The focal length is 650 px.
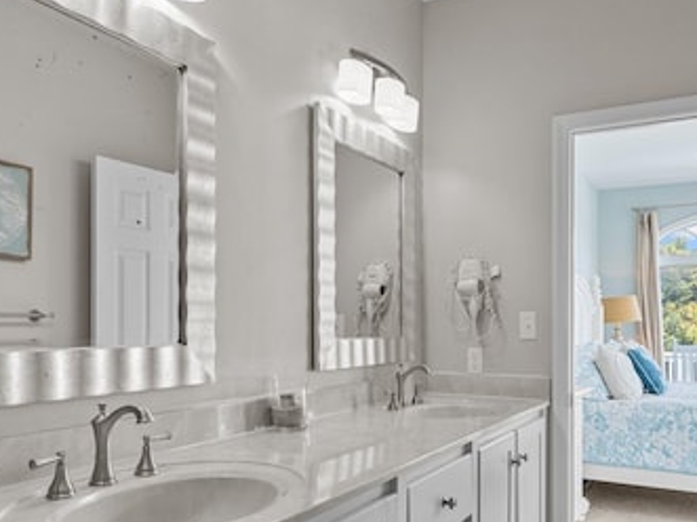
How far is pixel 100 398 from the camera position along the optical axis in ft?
4.64

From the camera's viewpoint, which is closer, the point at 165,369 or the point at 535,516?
the point at 165,369

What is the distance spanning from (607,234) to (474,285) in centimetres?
448

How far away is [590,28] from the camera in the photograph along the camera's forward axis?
8.64 feet

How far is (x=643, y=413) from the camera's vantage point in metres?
3.93

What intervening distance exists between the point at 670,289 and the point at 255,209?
18.8 feet

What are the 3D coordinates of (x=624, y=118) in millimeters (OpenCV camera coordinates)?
(1051, -532, 2502)

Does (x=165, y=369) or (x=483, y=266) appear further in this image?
(x=483, y=266)

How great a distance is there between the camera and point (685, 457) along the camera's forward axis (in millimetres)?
3760

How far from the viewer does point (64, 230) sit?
1374mm

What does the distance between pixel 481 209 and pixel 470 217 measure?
0.18 feet

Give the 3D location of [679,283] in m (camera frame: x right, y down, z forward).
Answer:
(3.32, 0.23, 6.42)

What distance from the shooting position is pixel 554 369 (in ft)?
8.30

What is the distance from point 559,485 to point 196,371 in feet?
5.31

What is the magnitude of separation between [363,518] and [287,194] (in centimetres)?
112

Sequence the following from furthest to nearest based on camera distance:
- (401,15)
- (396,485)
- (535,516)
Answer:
1. (401,15)
2. (535,516)
3. (396,485)

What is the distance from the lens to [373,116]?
2.59m

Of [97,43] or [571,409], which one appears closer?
[97,43]

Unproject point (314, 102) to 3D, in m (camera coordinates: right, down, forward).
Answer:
(-0.11, -0.52, 2.23)

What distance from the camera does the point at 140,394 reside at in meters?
1.51

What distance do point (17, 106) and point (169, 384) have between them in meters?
0.67

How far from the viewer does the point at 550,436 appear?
2.53 m

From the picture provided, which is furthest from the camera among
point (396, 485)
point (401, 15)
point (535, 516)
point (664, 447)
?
point (664, 447)
